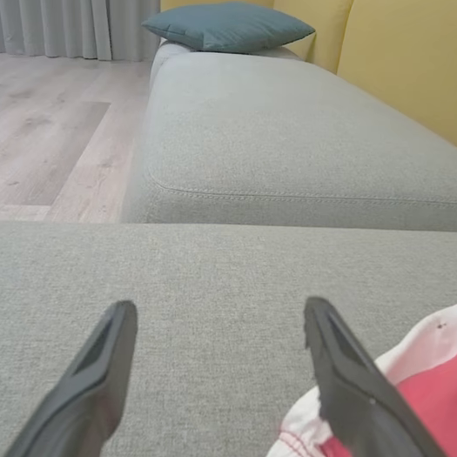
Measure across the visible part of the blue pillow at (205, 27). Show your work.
Actual size ~ 63.6 cm
Endpoints: (144, 27), (311, 27)
Size in pixels = 311 - 144 = 167 px
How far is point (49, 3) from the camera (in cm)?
303.9
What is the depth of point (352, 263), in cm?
31.8
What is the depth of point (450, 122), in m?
0.807
